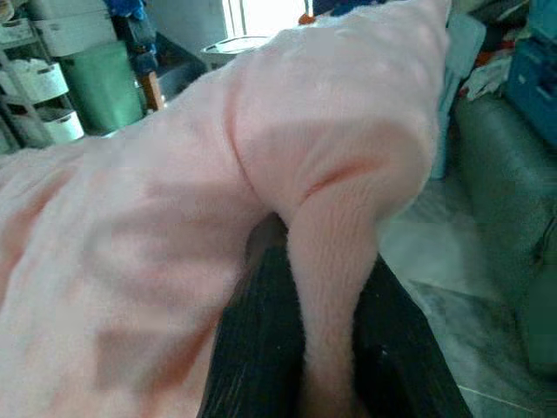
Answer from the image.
**Question:** Say which is more distant from the camera: the surface at (155, 365) or the surface at (513, 111).
**Answer:** It would be the surface at (513, 111).

**Question:** At what distance from the camera does the surface at (137, 405) appear? Measure in cm.
**Answer:** Around 8.1cm.

**Question:** Would you say the surface at (480, 387) or the surface at (20, 212) is farther from the camera?
**Answer:** The surface at (480, 387) is further.

**Question:** The surface at (155, 365) and the surface at (137, 405): distance? Measure in cm.
**Answer:** That's roughly 0.9cm.

**Question:** depth from camera for the surface at (16, 390)
Measure in cm.
**Answer:** 9.2cm.

